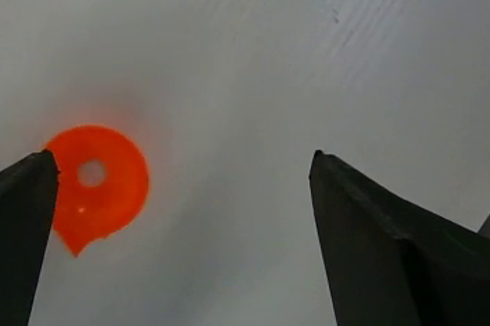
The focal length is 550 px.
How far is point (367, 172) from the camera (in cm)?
25.9
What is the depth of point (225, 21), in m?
0.235
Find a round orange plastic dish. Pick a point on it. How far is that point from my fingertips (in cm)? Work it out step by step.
Where the fingertips would meet: pixel (180, 165), depth ≈ 14.9 cm
Round orange plastic dish: pixel (93, 211), depth ≈ 22.8 cm
Ahead = object depth - fingertip depth = 22.8 - 14.9 = 7.9 cm
Right of the fingertips ≈ -4.0 cm
Down from the fingertips ≈ 2.9 cm
Straight-line distance = √(ahead² + right² + down²) = √(7.9² + (-4.0)² + 2.9²) = 9.3 cm
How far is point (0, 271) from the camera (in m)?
0.109
